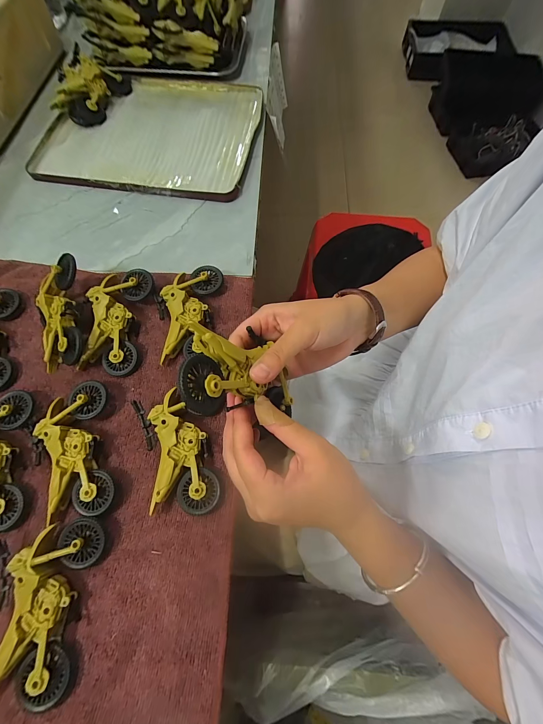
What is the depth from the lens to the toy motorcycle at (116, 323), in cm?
30.3
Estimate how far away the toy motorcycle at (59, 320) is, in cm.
29.5
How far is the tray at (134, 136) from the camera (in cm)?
42.7
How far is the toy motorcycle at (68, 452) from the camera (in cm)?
25.8
